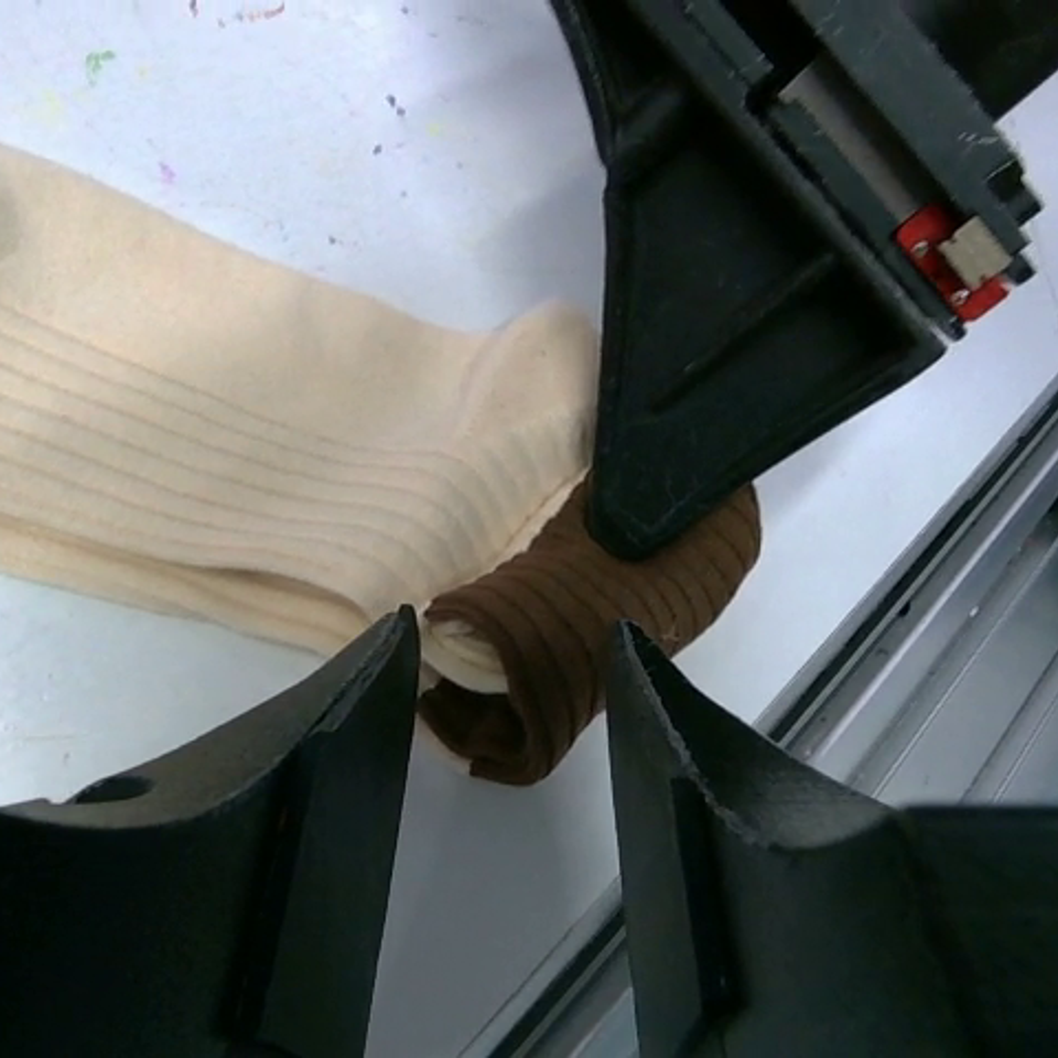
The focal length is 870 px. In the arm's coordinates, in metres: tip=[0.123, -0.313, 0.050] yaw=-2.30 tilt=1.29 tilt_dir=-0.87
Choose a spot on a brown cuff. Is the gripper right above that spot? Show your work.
Brown cuff: at (545, 607)
Where the gripper would land: (491, 648)
Offset right in the picture ≈ 0.011 m
Offset up in the picture ≈ 0.010 m
Picture right, in the arm's axes = (cos(yaw), sin(yaw)) = (cos(-2.30), sin(-2.30)) = (-0.666, -0.746)
Picture up, in the arm's axes = (-sin(yaw), cos(yaw)) = (0.746, -0.666)
Move = offset right · picture right + offset up · picture up = 0.011 · (-0.666, -0.746) + 0.010 · (0.746, -0.666) = (0.000, -0.015) m
Goal = tip + move = (0.123, -0.313) + (0.000, -0.015) = (0.123, -0.328) m
Distance to move = √(0.000² + (-0.015)²) = 0.015 m
Lined up (within 0.02 m)? 0.015 < 0.02, so yes
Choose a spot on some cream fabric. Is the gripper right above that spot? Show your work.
Cream fabric: at (100, 402)
Where the gripper would land: (491, 648)
Offset right in the picture ≈ -0.074 m
Offset up in the picture ≈ 0.049 m
Picture right, in the arm's axes = (cos(yaw), sin(yaw)) = (cos(-2.30), sin(-2.30)) = (-0.666, -0.746)
Picture up, in the arm's axes = (-sin(yaw), cos(yaw)) = (0.746, -0.666)
Move = offset right · picture right + offset up · picture up = -0.074 · (-0.666, -0.746) + 0.049 · (0.746, -0.666) = (0.086, 0.023) m
Goal = tip + move = (0.123, -0.313) + (0.086, 0.023) = (0.209, -0.290) m
Distance to move = √(0.086² + 0.023²) = 0.089 m
Lined up (within 0.02 m)? 0.089 ≥ 0.02, so no
